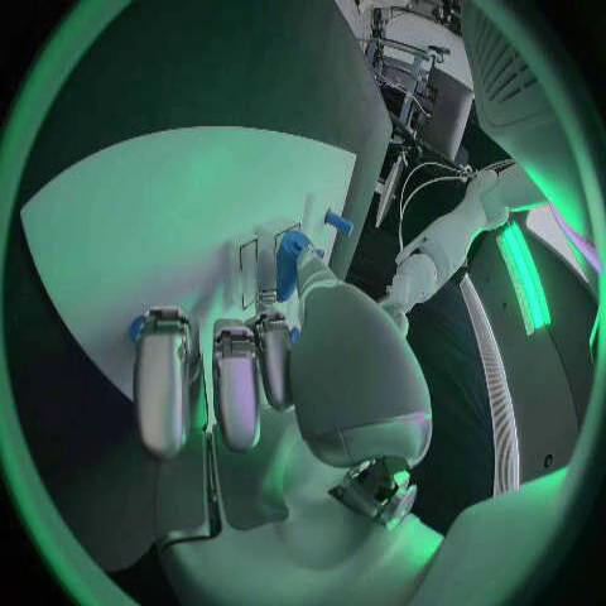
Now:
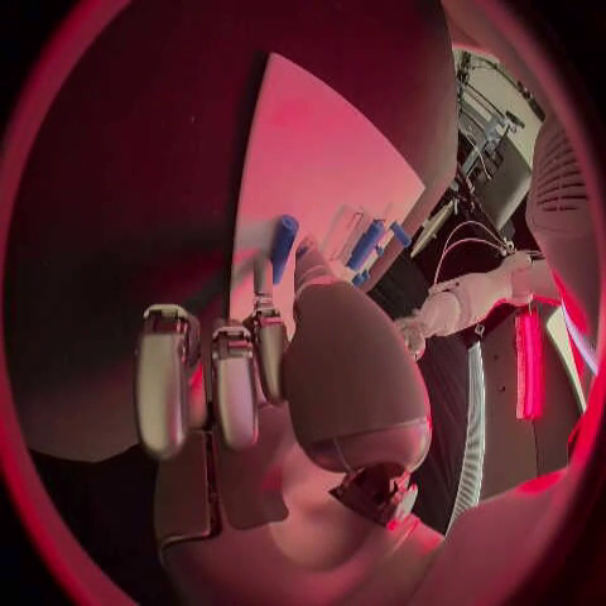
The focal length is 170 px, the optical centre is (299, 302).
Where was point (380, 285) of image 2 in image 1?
[354, 268]
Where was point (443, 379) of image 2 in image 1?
[443, 326]
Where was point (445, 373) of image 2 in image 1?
[443, 320]
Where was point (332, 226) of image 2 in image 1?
[225, 277]
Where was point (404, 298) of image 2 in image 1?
[383, 271]
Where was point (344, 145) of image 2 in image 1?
[167, 191]
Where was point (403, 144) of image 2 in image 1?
[286, 121]
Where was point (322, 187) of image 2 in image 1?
[170, 257]
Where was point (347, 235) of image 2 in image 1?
[250, 275]
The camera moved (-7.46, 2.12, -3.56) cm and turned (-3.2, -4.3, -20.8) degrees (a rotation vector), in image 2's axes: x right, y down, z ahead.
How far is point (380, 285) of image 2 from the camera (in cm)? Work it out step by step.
Same point in image 1: (354, 268)
Lens distortion: small
Without the rotation = (354, 268) rotated by (3.2, 4.3, 20.8) degrees = (380, 282)
Parallax in y = 282 - 285 = -3 px, too small to triangulate
Depth ≈ 162.0 cm
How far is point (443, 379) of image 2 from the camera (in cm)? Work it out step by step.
Same point in image 1: (443, 326)
Lens distortion: too large to triangulate
Depth ≈ 139.9 cm
